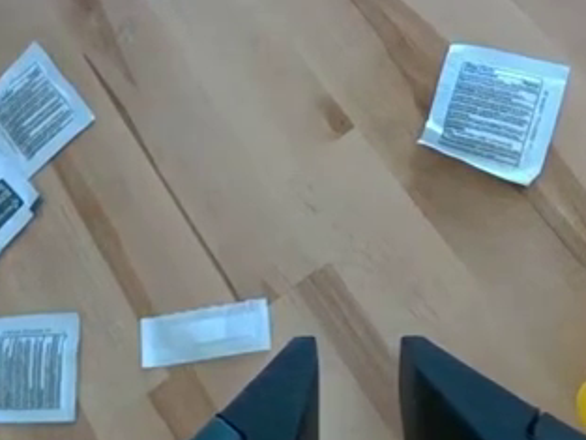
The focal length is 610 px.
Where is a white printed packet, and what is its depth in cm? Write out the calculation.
Pixel: (27, 345)
Opposite edges: (23, 317), (23, 422)
Apparent span = 422 - 317 = 105 px
Real span ~ 4.9 cm
Depth = focal length * real span / apparent span = 610 * 4.9 / 105 = 28.5 cm
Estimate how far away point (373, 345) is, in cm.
25.2
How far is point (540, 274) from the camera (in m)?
0.242
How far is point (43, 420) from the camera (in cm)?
27.9
